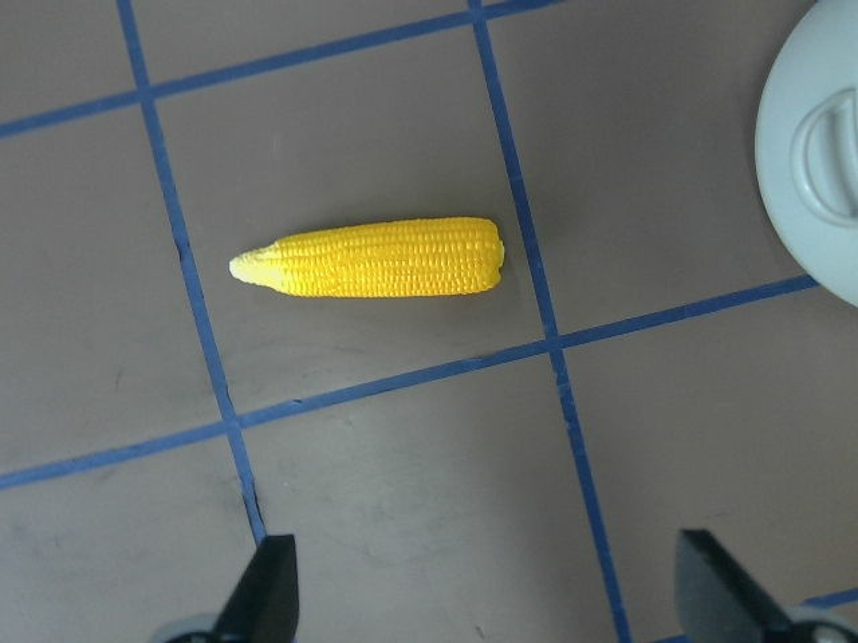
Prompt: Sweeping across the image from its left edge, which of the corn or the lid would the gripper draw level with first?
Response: the corn

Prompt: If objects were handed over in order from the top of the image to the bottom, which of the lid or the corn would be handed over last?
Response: the corn

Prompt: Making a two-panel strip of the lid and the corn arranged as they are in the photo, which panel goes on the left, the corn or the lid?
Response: the corn

